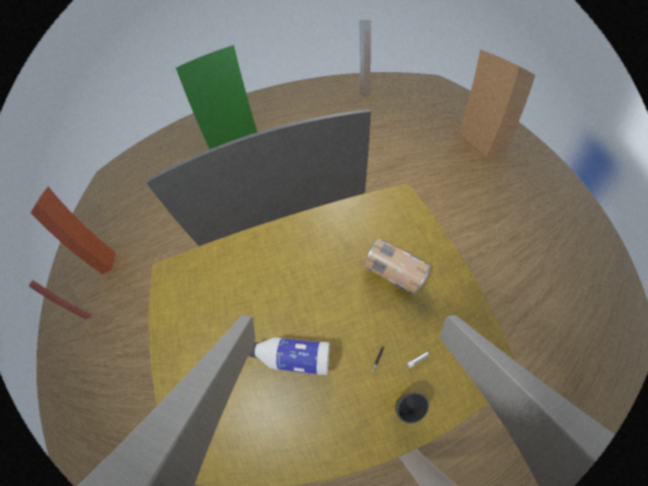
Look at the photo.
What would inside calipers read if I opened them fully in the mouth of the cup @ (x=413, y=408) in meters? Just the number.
0.050

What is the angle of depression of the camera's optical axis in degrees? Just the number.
57

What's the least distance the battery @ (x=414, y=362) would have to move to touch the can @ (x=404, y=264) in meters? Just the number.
0.117

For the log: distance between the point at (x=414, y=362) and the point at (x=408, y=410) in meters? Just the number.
0.092

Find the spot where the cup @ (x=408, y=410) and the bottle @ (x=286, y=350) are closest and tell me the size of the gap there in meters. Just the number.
0.128

